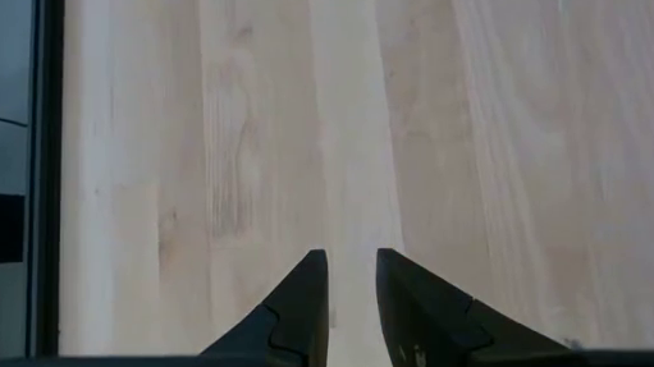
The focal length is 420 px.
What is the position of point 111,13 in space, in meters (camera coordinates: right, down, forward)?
(-0.196, -0.155, 0.370)

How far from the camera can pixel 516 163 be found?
0.769 feet

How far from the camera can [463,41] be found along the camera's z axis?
25.4 centimetres

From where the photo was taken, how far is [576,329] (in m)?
0.213

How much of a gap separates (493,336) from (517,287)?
0.602 feet

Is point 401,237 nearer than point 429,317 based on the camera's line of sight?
No

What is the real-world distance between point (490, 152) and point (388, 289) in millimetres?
173

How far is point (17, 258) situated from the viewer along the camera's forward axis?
1.513 meters

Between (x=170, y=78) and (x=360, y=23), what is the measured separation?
16.0 centimetres

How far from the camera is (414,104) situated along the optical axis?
259 mm

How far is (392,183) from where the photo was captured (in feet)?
0.843

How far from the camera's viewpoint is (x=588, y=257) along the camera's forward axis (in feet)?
0.709

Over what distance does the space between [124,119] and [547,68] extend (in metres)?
0.315

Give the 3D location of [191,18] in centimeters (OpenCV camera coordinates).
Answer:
(-11.1, -13.5, 33.5)

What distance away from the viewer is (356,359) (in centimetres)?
24.9

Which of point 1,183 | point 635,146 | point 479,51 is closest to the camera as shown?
point 635,146

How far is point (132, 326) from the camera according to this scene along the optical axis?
0.312 m

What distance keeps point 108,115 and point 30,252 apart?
0.137 m

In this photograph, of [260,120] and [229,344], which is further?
[260,120]

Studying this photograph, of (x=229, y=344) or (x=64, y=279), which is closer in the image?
(x=229, y=344)

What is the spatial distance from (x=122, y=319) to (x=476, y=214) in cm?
27.3

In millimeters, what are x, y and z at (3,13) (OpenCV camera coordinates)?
(-1691, -889, 2083)

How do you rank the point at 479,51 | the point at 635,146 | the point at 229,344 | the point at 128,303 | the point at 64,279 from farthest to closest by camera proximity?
the point at 64,279
the point at 128,303
the point at 479,51
the point at 635,146
the point at 229,344
